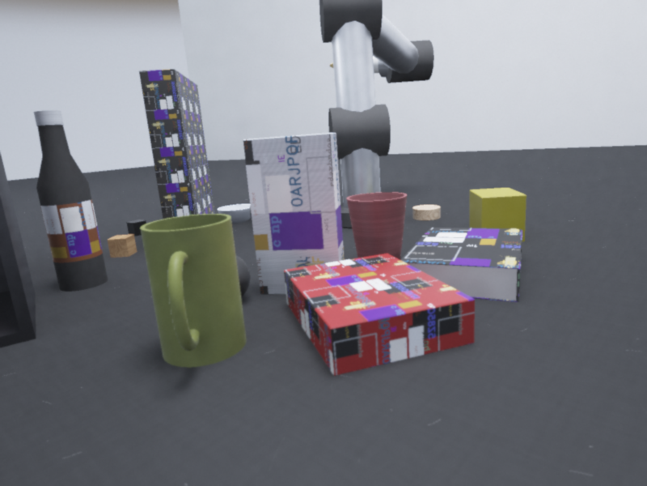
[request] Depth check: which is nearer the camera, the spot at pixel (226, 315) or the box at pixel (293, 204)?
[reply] The spot at pixel (226, 315)
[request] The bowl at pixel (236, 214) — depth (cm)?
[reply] 95.5 centimetres
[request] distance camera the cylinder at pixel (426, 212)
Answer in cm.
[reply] 84.9 centimetres
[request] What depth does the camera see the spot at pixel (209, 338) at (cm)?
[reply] 35.0 centimetres
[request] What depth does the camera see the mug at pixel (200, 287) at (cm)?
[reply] 34.0 centimetres
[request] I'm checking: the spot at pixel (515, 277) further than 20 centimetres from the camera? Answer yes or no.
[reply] Yes
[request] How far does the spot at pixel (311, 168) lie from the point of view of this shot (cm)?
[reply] 46.2 centimetres
